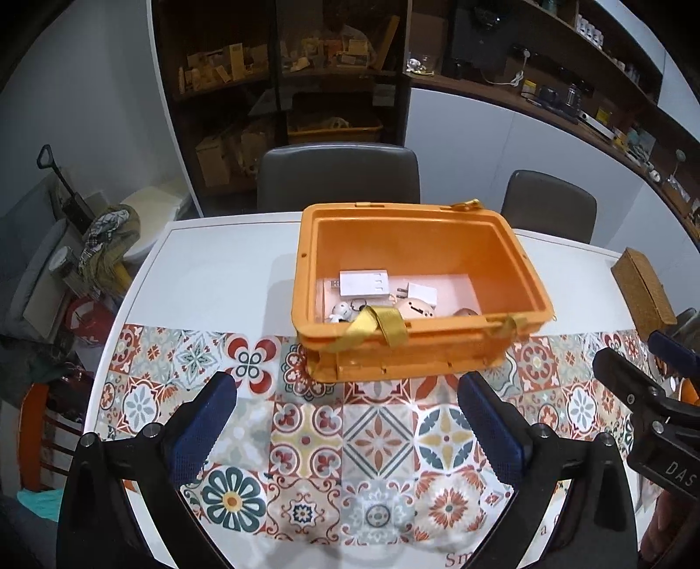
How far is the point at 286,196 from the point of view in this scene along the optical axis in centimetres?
58.8

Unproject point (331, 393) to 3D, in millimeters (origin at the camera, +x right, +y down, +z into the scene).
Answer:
(-21, 128, 344)

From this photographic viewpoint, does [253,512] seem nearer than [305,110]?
Yes

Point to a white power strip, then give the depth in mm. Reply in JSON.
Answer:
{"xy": [364, 282], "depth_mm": 414}

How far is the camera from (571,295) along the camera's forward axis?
0.448 m

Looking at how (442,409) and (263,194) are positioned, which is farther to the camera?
(263,194)

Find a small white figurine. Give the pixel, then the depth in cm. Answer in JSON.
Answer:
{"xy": [341, 312], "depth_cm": 37.5}

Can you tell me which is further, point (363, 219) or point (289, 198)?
point (289, 198)

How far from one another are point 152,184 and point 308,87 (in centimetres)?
105.1

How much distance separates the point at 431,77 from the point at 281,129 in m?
0.564

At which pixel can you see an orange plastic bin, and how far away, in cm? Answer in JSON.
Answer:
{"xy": [420, 363], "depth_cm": 34.9}

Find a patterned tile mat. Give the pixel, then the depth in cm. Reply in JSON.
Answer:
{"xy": [372, 438], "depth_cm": 30.9}

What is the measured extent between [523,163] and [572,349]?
2.645 ft

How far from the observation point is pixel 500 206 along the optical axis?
0.988 meters

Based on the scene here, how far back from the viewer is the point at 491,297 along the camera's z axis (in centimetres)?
37.6

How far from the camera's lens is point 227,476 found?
0.881 ft

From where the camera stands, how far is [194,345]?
1.240ft

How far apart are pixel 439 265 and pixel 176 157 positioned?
1457 mm

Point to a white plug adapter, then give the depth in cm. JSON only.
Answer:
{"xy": [422, 292], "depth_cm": 39.6}

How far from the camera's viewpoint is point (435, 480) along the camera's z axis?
0.272 m

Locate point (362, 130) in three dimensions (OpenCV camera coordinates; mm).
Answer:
(58, -623, 865)

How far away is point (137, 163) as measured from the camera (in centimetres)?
105.4
